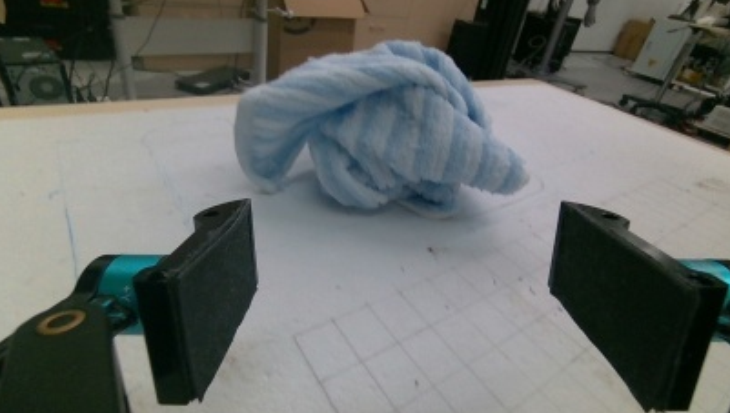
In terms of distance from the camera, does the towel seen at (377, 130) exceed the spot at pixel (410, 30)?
no

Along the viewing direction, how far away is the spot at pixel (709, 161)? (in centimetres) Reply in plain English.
From the viewpoint of this photo, the spot at pixel (709, 161) is 45.6 cm away.

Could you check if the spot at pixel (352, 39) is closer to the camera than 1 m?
no

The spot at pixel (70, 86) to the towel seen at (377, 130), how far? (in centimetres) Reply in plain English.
The direct distance between the spot at pixel (70, 86) and the towel seen at (377, 130) works out to 152.5 cm.

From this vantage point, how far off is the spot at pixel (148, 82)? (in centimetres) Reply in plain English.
The range from the camera to the spot at pixel (148, 82) is 204.2 cm.

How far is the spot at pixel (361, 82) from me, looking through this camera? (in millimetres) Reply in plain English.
The z-distance from the camera to the spot at pixel (361, 82) is 213 mm.

